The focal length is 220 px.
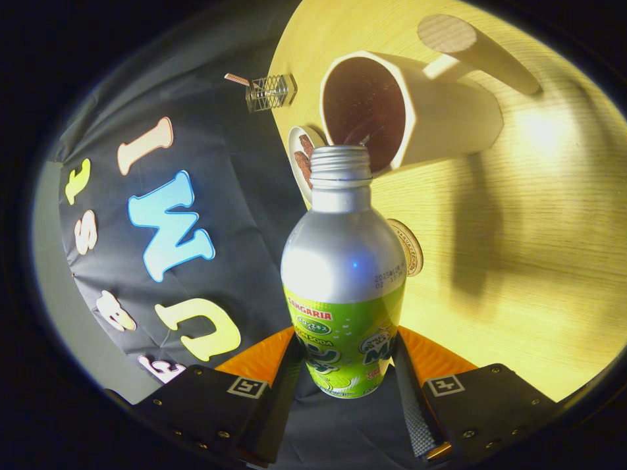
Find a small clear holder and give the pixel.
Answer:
(271,91)

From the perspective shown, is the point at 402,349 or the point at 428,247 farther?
the point at 428,247

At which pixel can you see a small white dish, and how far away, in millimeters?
(296, 139), 468 millimeters

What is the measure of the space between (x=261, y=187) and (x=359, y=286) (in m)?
0.698

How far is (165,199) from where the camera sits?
2.138 ft

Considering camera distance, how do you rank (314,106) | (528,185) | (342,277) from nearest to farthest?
1. (342,277)
2. (528,185)
3. (314,106)

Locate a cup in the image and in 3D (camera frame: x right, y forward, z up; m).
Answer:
[440, 114], at (0.058, 0.075, 0.069)

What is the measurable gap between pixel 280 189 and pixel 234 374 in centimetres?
70.0

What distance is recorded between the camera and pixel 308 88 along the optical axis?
333mm

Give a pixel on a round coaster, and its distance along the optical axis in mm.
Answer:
(411, 248), 280 mm

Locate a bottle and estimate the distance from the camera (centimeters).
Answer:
(342, 276), 8.1 centimeters

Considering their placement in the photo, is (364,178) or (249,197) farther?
(249,197)

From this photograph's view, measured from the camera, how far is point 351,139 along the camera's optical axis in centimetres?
12.3

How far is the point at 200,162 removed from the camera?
2.213 feet

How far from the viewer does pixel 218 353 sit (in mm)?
678

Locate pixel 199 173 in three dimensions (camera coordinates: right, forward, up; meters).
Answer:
(-0.421, 0.675, 0.254)

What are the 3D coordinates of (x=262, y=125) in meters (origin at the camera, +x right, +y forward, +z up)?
(-0.212, 0.711, 0.476)

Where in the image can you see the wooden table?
(545, 261)

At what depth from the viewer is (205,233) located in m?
0.682

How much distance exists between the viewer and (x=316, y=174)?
0.287 ft

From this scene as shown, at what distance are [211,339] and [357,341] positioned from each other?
82.1cm

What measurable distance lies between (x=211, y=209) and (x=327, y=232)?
70.7 centimetres

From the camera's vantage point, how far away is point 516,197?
11.9cm
